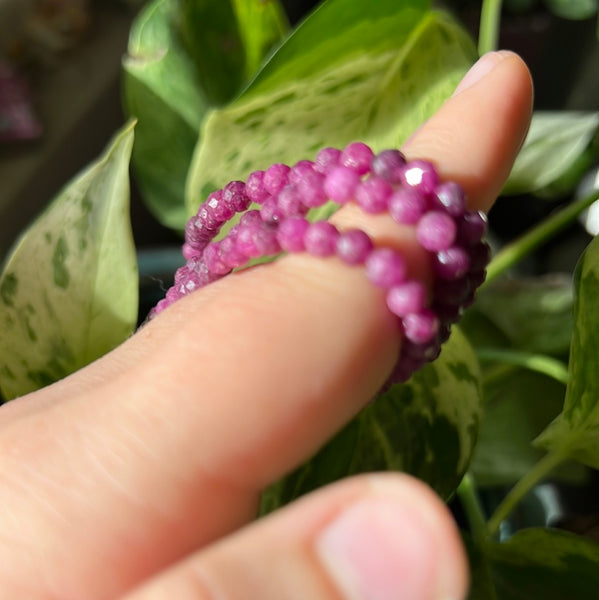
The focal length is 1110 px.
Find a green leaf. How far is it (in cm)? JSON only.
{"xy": [403, 431], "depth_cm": 16.4}
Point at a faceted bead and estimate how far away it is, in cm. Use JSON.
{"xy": [385, 267], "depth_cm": 11.7}
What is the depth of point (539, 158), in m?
0.214
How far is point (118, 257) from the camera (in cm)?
16.5
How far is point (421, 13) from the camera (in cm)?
16.9
